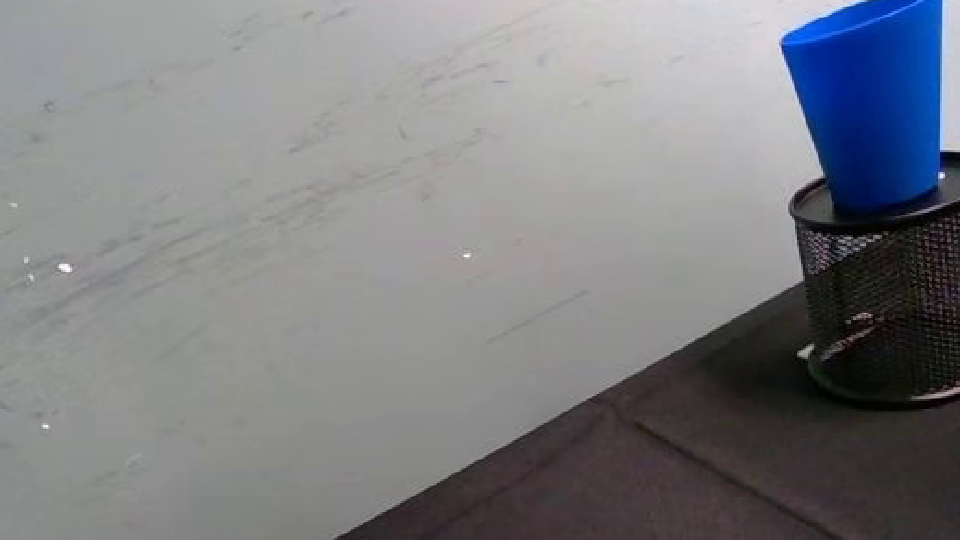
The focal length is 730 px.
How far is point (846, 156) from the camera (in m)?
0.326
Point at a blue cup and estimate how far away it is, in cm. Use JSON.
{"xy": [864, 63], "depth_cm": 29.8}
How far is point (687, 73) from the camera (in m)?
0.710
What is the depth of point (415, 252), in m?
0.684
